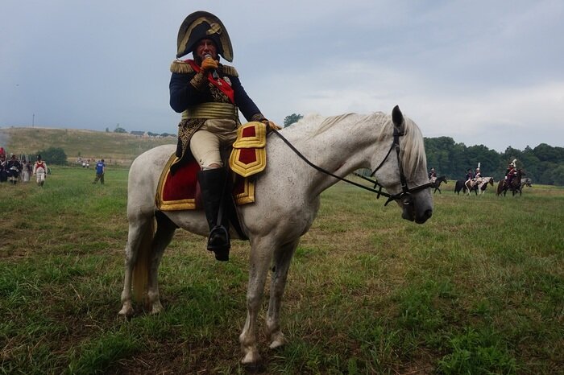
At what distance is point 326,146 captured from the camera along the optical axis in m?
3.26

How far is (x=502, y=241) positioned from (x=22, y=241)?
9.64 m

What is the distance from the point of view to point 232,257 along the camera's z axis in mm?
6438

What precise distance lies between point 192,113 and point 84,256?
13.2 feet

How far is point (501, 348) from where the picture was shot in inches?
131

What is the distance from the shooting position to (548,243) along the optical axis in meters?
6.87

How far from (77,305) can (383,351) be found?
345 centimetres

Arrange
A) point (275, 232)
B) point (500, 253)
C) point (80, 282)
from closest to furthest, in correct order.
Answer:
point (275, 232) < point (80, 282) < point (500, 253)

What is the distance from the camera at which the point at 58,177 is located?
30812 mm

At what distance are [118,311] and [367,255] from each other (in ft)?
13.9

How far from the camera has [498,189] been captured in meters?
27.2

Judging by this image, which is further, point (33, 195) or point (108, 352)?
point (33, 195)

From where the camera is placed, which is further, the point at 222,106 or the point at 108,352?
the point at 222,106

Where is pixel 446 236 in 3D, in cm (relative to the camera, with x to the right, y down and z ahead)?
(376, 111, 807)

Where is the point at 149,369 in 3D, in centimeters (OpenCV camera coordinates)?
(-119, 164, 317)

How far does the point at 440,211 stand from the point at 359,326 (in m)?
10.4

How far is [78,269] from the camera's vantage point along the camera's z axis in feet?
17.2

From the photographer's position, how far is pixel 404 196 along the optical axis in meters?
3.06

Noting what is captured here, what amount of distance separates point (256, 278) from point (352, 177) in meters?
1.62

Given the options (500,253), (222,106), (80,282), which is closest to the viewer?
(222,106)

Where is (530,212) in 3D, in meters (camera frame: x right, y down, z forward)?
(9.34, 0.95, 13.30)

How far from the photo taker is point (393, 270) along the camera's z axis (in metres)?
5.73
